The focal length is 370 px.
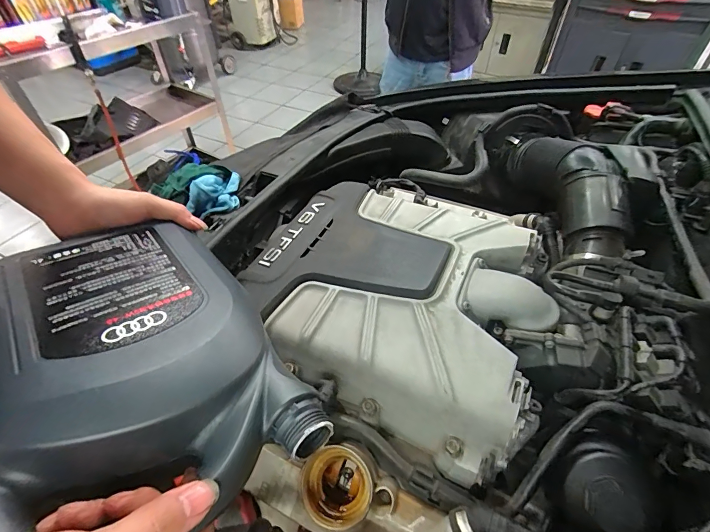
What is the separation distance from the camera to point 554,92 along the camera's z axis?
2.467ft

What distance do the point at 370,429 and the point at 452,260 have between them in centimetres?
22.0

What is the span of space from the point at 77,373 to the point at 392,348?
27.1 cm

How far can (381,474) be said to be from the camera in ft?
1.264

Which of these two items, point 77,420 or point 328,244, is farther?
point 328,244

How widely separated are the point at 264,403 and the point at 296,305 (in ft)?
0.607

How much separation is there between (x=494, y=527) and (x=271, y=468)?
21.6 centimetres

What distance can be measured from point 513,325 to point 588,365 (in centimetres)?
7.9

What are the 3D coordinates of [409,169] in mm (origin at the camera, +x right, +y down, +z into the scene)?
(105, -184, 711)

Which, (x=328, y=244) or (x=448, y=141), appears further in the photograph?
(x=448, y=141)

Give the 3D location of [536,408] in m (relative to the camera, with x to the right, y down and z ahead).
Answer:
(0.177, 0.140, 0.364)

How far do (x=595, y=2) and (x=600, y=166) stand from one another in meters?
2.107

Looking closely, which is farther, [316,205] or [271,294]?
[316,205]

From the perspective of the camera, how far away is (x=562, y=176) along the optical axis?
1.894ft

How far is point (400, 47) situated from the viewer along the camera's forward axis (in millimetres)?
1421

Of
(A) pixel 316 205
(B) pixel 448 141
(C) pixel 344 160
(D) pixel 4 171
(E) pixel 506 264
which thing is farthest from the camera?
(B) pixel 448 141

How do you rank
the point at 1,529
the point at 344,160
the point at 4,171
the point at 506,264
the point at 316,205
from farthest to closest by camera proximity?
1. the point at 344,160
2. the point at 316,205
3. the point at 506,264
4. the point at 4,171
5. the point at 1,529

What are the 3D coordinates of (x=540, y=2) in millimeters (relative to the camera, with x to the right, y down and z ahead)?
(1015, -1442, 2036)

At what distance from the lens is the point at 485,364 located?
37.1 centimetres

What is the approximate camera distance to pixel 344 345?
1.326ft

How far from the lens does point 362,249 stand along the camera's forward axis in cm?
49.8

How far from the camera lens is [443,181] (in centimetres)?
68.9

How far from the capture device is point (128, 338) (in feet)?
0.882
